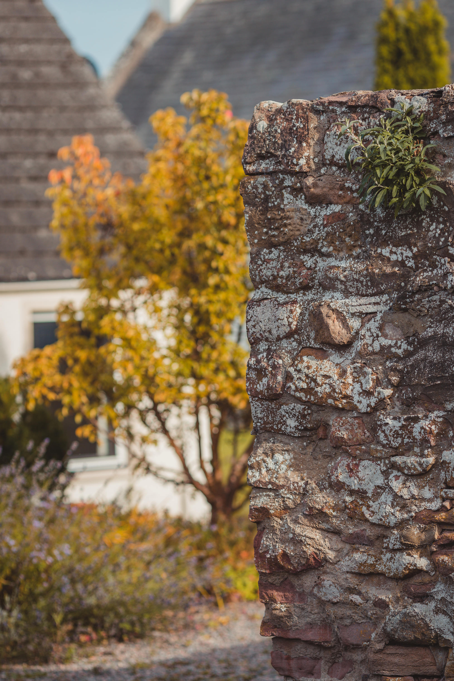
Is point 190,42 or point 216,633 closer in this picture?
point 216,633

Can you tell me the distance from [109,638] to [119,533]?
1.16 m

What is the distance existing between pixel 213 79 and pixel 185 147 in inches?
744

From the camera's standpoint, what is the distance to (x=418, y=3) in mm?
26750

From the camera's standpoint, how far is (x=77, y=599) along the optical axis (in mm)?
8094

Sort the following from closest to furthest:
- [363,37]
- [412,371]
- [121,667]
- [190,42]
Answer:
[412,371] < [121,667] < [363,37] < [190,42]

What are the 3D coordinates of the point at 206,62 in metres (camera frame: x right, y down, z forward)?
(-0.46, -6.24, 29.69)

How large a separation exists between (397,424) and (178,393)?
553 centimetres

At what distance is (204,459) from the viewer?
1181cm

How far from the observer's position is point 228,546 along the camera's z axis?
1092 centimetres

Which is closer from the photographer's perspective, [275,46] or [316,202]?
[316,202]

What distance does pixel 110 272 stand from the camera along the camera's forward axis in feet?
34.0

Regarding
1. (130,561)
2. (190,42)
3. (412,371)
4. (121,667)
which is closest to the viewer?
(412,371)

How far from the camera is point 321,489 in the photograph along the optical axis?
4.62m

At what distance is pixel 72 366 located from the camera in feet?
37.1

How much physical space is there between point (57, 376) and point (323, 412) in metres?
5.66

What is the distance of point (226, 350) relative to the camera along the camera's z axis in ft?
32.1

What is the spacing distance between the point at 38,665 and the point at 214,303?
3071mm

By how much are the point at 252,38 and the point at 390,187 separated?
1035 inches

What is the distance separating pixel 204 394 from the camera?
9750 millimetres

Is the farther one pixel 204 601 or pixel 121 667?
pixel 204 601

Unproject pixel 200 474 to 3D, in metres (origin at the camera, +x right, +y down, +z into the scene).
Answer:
(-0.28, 1.39, 13.76)

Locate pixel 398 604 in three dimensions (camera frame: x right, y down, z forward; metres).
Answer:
(0.57, 0.88, 4.42)
